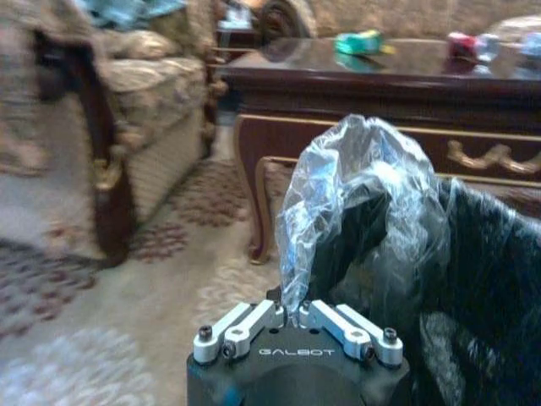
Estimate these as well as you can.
(1) Now determine: the spot at (525, 166) or the spot at (239, 235), which is farther from the camera?
Solution: the spot at (239, 235)
(2) Now determine: the spot at (333, 178) or the spot at (105, 153), which is farther from the camera?
Solution: the spot at (105, 153)
(3) Now determine: the spot at (248, 347) or the spot at (366, 103), which is farther from the camera?
Solution: the spot at (366, 103)
(4) i need the depth for the spot at (197, 94)
Solution: approximately 1.285 m
(5) What's the 3D distance the spot at (239, 235) to the spot at (105, 153)?
Solution: approximately 0.524 m
